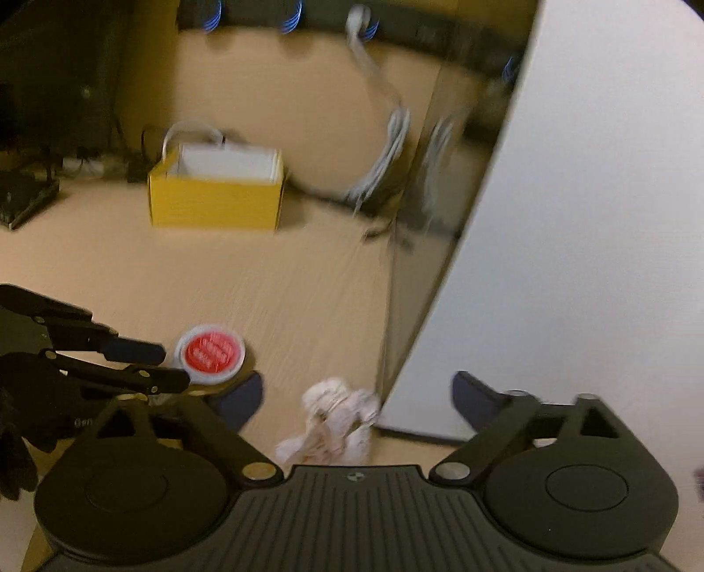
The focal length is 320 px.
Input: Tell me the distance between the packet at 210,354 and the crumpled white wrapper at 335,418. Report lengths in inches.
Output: 5.0 inches
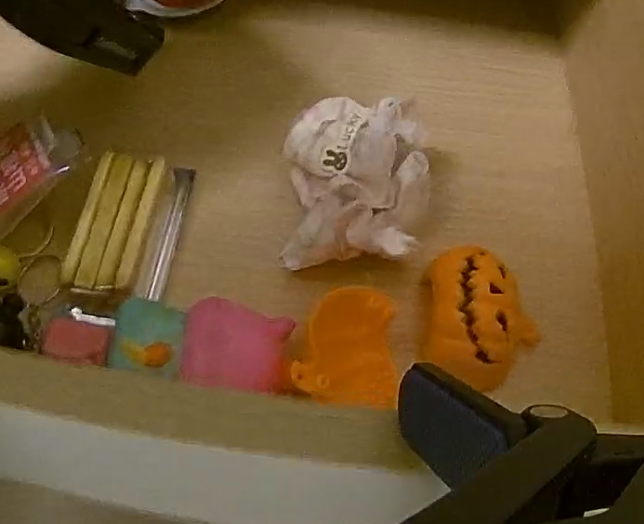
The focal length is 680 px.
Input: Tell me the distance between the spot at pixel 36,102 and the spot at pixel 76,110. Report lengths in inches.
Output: 0.9 inches
